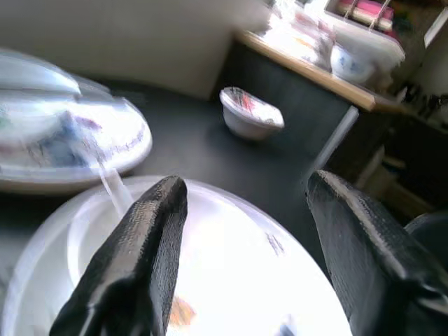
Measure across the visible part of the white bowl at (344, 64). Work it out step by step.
Physical size ≈ 10.4 cm
Edge pixels: (330, 57), (370, 77)
Apparent size = sqrt((370 - 330)^2 + (77 - 57)^2) = 45 px
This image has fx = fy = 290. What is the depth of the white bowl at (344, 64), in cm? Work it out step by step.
Distance from the camera = focal length * physical size / apparent size = 290 * 10.4 / 45 = 67.0 cm
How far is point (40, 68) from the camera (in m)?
0.329
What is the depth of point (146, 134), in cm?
31.8
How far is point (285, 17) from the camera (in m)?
0.785
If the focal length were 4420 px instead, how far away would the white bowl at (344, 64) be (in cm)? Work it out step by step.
Distance from the camera = focal length * physical size / apparent size = 4420 * 10.4 / 45 = 1021.5 cm
